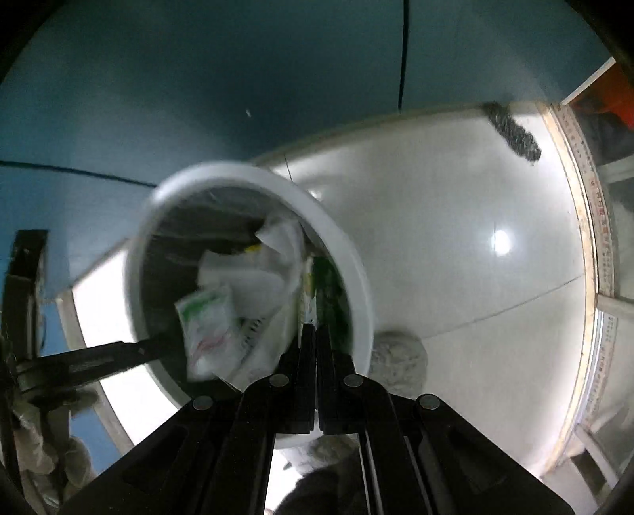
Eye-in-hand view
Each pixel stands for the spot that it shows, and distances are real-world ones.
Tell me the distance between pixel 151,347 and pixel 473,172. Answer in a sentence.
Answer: A string stretched from pixel 151,347 to pixel 473,172 would measure 0.494 meters.
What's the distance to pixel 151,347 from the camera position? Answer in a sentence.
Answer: The camera is separated from pixel 151,347 by 0.171 meters.
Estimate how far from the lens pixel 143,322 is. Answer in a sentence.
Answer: The range from the camera to pixel 143,322 is 0.212 meters.
